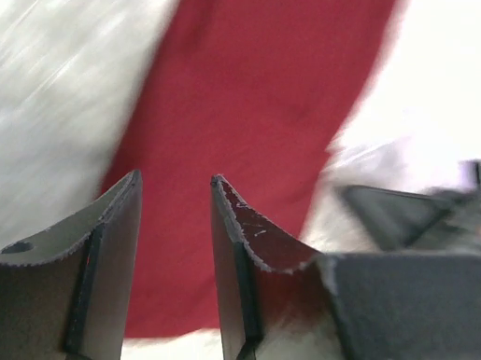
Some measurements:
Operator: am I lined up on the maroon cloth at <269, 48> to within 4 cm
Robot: no
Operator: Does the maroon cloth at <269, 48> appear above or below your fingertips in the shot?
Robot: above
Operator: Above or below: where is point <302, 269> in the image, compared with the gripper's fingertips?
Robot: below
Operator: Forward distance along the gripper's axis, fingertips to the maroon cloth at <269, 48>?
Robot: 15.6 cm
